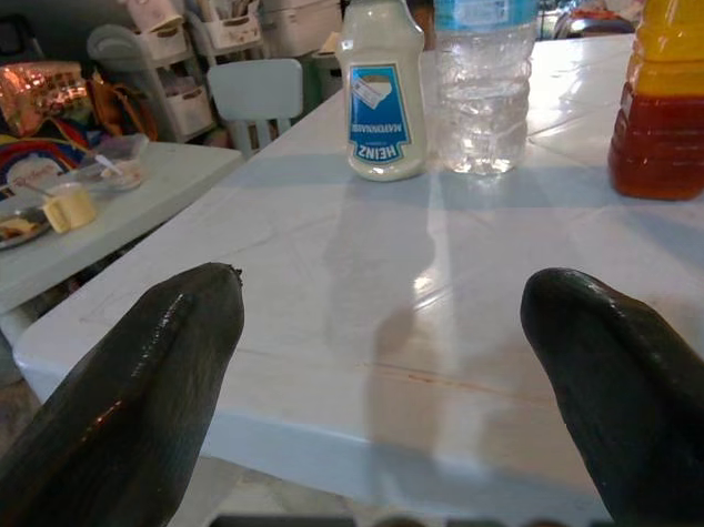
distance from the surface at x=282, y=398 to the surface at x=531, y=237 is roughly 15.9 centimetres
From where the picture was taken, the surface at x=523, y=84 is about 29.7 centimetres away.
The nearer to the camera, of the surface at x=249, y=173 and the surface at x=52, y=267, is the surface at x=249, y=173.
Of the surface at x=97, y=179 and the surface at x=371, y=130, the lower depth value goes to the surface at x=371, y=130.
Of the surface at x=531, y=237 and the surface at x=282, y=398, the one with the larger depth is the surface at x=531, y=237.
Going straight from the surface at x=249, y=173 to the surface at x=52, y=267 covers 66.9 centimetres.
